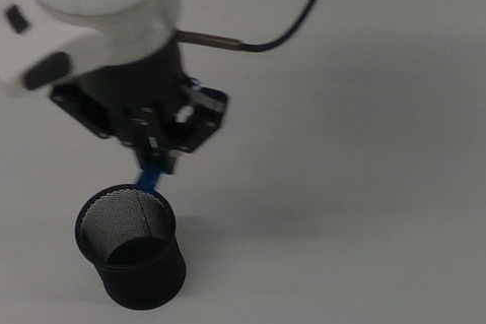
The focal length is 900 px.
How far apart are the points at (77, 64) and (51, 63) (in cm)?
1.7
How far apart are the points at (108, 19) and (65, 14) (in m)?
0.025
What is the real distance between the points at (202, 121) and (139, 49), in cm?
11.1
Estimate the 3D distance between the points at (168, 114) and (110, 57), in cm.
10.7
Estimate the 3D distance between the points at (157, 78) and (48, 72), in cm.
8.1
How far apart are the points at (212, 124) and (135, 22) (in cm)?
13.2
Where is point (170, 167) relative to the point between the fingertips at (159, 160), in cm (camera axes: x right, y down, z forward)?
1.2, 0.7, -1.3
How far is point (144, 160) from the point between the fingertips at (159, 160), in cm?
1.9
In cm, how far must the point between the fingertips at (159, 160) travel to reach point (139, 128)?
4.6
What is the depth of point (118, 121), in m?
0.678
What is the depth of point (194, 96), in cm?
65.8
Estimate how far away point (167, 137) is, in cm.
69.3
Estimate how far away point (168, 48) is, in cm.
59.9
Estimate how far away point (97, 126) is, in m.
0.698
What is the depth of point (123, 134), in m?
0.703
